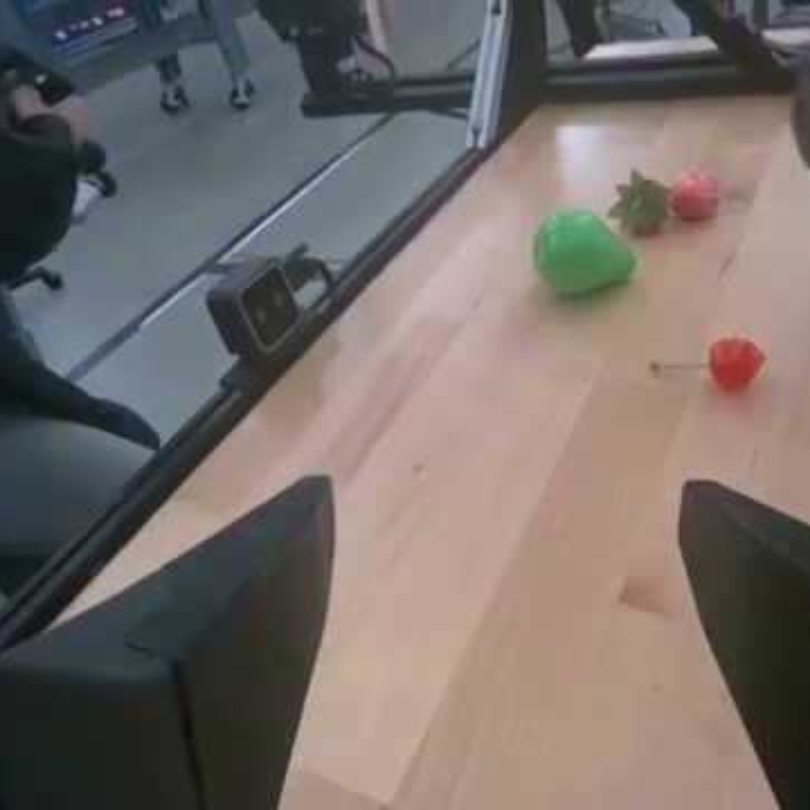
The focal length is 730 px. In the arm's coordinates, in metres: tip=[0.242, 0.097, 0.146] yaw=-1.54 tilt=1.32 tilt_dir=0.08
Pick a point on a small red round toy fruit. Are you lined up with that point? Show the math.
Small red round toy fruit: at (696, 199)
Going straight down, the gripper lands: below the picture
Gap right in the picture ≈ 0.134 m
Gap up in the picture ≈ 0.394 m
Picture right, in the arm's axes = (cos(yaw), sin(yaw)) = (cos(-1.54), sin(-1.54)) = (0.031, -1.000)
Picture up, in the arm's axes = (-sin(yaw), cos(yaw)) = (1.000, 0.031)
Move = gap right · picture right + gap up · picture up = 0.134 · (0.031, -1.000) + 0.394 · (1.000, 0.031) = (0.398, -0.122) m
Target = tip + move = (0.242, 0.097) + (0.398, -0.122) = (0.640, -0.025) m
Length of the move = √(0.398² + (-0.122)²) = 0.416 m
Lined up (within 0.02 m)? 0.416 ≥ 0.02, so no
